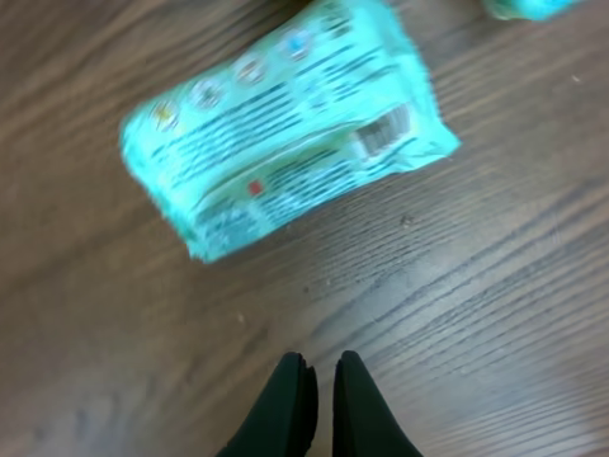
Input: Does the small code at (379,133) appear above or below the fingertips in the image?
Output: Above
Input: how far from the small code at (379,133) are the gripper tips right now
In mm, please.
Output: Approx. 103 mm
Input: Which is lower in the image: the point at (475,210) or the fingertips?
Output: The fingertips
